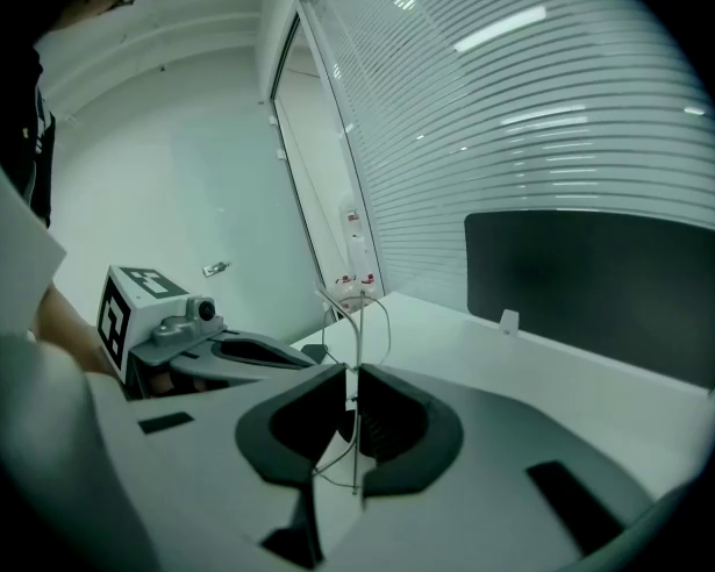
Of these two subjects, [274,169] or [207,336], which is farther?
[274,169]

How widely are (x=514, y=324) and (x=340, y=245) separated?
163.8 centimetres

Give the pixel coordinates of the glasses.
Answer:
(359, 331)

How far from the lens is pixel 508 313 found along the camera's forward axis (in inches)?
11.34

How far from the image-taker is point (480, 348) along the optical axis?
12.04 inches

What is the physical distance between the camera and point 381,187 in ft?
1.65

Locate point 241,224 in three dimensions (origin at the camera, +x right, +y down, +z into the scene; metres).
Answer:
(-0.857, -0.445, 1.106)

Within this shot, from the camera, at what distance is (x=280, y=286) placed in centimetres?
132.8

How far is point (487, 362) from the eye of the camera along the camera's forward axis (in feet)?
0.89

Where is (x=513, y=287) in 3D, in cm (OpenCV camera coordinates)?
(28.9, 0.6, 26.6)

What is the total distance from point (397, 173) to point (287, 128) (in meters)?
1.53

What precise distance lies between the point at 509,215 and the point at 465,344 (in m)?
0.26

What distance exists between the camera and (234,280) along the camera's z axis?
3.774ft

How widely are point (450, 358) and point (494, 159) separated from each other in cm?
38.4

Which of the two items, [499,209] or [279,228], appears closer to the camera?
[499,209]

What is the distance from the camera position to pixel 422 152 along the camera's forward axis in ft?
1.11

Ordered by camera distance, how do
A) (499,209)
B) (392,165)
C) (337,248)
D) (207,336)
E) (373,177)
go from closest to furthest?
(207,336), (499,209), (392,165), (373,177), (337,248)

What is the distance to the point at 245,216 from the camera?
111.1 cm
